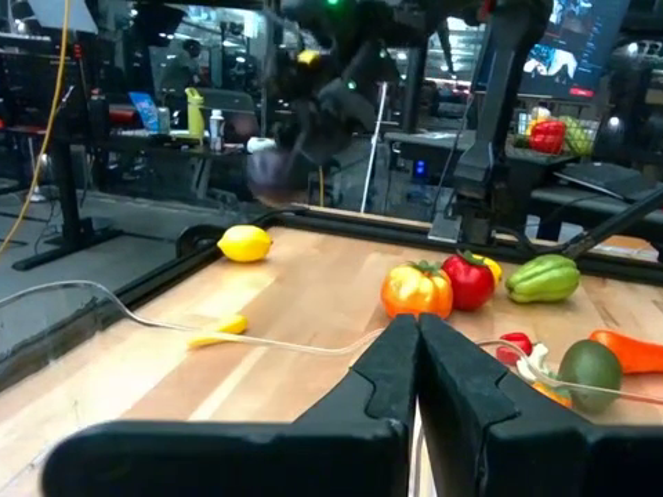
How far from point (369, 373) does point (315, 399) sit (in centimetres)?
30.6

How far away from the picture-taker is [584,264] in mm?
703

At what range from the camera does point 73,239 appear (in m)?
2.42

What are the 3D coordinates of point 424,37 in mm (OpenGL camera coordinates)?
(109, 246, -514)

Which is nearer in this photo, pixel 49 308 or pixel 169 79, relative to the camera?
pixel 49 308

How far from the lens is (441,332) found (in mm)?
90

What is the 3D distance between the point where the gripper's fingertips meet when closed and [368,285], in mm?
474

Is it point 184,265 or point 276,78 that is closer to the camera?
point 276,78

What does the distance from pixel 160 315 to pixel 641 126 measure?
4066 mm

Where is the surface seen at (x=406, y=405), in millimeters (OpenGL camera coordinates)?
(11, -22, -61)

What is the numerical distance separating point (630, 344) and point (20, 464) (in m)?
0.51

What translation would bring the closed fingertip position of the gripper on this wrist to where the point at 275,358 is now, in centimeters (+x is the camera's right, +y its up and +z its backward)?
(-7.2, -8.0, -30.5)

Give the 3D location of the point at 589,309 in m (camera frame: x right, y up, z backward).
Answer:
(0.335, -0.080, -0.548)

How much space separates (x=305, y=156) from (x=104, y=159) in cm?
329.2

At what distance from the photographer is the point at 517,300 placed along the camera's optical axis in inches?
21.63

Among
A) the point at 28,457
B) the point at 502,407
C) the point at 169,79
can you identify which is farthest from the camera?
the point at 169,79

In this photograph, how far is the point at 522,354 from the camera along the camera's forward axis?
0.41m

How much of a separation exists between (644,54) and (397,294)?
3974 mm

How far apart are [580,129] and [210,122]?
1607 mm

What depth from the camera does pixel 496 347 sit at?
0.45 metres

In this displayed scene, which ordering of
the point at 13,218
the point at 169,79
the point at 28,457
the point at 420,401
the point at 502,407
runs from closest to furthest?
the point at 502,407
the point at 420,401
the point at 28,457
the point at 13,218
the point at 169,79

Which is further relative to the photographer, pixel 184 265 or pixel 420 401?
pixel 184 265

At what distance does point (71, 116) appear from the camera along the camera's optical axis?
1.97 meters

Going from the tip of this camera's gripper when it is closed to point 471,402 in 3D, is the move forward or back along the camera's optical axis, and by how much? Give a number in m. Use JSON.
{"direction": "back", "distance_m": 0.046}

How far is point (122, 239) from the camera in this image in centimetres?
267.4

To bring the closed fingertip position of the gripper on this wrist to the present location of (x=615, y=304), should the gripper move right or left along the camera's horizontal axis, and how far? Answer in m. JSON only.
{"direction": "right", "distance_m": 0.376}

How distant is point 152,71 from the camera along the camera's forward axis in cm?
318.6
